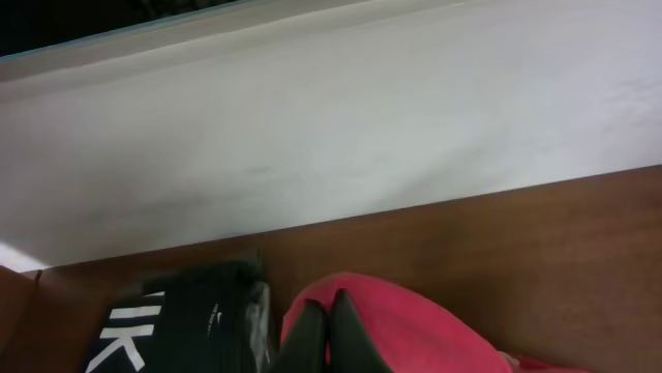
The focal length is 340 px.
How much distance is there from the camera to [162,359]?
0.458 meters

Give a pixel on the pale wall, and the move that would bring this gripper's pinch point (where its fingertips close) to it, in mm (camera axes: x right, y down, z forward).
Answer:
(361, 135), offset (42, -107, 377)

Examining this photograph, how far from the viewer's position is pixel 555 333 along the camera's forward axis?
46.0 cm

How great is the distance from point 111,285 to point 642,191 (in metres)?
0.966

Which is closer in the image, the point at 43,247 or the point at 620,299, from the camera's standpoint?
the point at 620,299

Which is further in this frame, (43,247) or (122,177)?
(43,247)

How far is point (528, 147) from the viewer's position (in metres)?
0.521

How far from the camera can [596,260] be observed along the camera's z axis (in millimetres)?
509

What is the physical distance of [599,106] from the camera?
0.465 metres

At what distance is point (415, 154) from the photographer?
515 millimetres

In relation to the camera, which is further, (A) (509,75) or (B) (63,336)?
(B) (63,336)

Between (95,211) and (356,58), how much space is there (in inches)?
19.44

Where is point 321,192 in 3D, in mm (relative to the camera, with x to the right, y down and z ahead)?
(-18, 8, 568)

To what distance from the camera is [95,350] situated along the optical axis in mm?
481

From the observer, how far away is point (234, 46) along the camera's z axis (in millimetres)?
362

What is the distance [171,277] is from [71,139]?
249mm

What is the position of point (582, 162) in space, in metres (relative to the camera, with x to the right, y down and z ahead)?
(0.424, -0.042, 0.561)

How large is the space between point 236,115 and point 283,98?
0.219ft
